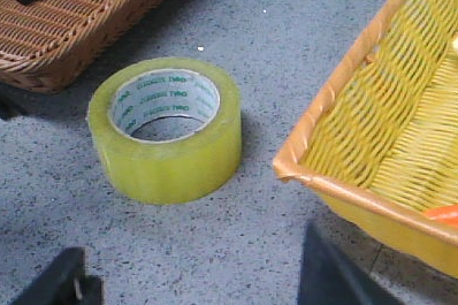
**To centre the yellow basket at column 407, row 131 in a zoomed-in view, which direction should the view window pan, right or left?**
right

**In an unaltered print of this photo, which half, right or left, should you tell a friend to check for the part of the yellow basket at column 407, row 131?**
right

